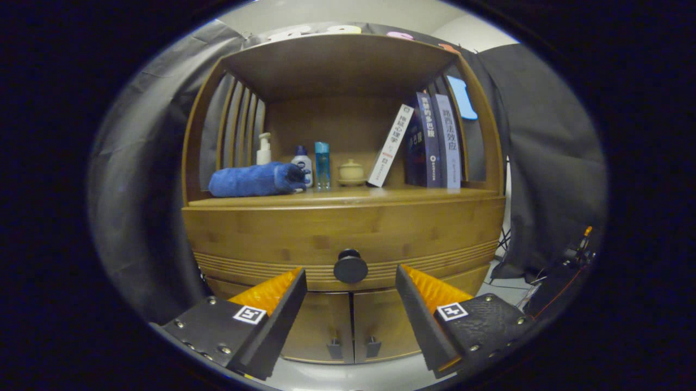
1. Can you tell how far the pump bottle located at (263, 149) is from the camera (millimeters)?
430 mm.
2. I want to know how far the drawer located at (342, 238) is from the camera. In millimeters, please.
208 mm.
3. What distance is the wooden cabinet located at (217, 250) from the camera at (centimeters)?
19.8 cm.
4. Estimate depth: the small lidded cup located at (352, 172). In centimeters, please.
45.6 cm.
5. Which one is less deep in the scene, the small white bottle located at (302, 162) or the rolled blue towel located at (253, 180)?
The rolled blue towel.
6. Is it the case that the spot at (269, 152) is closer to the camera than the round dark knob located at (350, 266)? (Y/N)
N.
